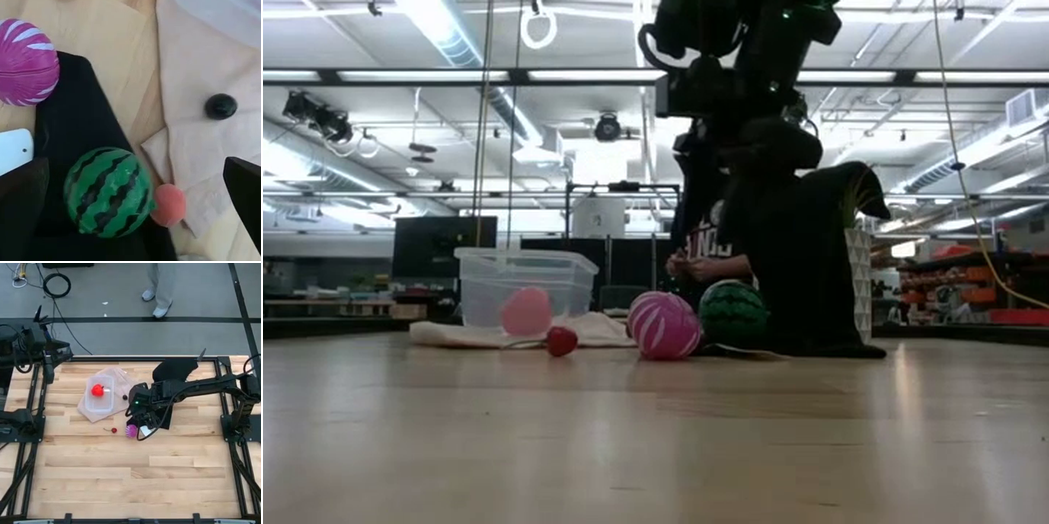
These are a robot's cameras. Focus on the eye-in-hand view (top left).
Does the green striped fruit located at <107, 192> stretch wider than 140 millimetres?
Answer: No
